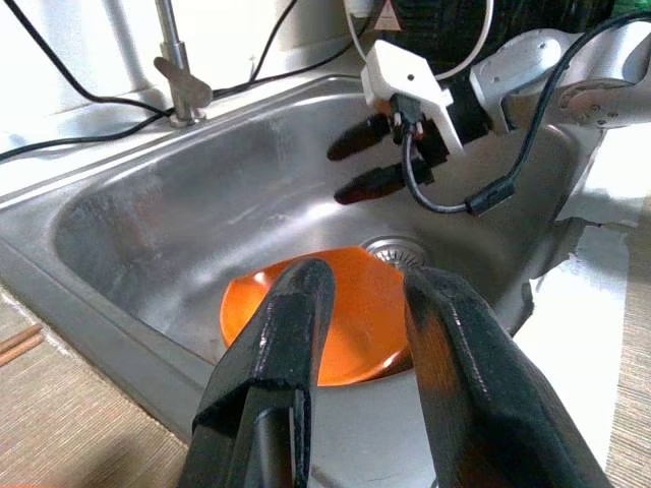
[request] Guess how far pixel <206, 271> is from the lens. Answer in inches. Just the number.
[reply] 20.0
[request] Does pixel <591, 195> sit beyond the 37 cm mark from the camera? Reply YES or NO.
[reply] NO
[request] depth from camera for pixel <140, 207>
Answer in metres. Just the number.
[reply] 0.427
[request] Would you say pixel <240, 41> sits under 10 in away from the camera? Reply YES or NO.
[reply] NO
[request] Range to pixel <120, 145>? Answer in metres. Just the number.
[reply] 0.456
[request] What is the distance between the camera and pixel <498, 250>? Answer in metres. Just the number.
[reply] 0.531
